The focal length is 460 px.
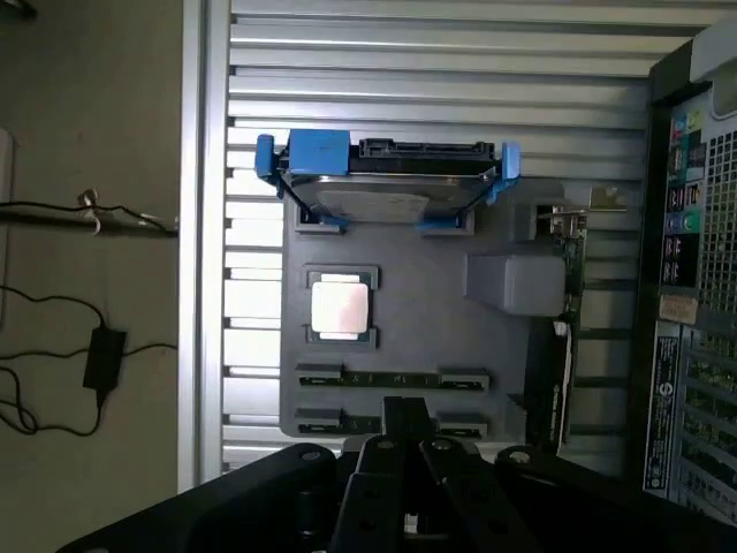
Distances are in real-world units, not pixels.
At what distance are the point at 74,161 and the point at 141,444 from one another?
789 mm

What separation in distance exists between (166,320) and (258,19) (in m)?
1.010

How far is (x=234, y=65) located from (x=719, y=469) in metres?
0.455

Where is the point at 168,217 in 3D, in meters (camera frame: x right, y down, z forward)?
(-0.531, -0.173, 1.205)

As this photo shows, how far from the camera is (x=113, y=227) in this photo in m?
0.569

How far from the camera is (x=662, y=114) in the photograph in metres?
0.329

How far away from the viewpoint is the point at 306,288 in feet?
1.161

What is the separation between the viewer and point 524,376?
33.2 centimetres

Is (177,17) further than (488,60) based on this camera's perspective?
Yes

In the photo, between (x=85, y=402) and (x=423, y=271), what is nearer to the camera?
(x=423, y=271)

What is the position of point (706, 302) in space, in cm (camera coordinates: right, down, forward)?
(21.9, 1.3, 29.0)

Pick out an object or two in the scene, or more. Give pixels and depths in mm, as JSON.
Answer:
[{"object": "square chip", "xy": [342, 308], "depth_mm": 340}, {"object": "plain grey block", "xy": [511, 282], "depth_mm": 215}, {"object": "black adapter", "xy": [104, 357], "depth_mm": 1214}, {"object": "silver drive", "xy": [387, 197], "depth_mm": 239}, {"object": "ram", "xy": [392, 379], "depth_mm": 354}, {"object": "green card", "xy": [563, 334], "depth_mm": 279}]

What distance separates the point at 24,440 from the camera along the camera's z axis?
124.6 cm

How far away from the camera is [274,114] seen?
358 millimetres

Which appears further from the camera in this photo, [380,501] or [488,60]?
[488,60]

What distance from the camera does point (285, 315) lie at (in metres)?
0.356

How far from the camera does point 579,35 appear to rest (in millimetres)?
348

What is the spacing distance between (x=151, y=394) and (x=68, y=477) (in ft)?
1.131
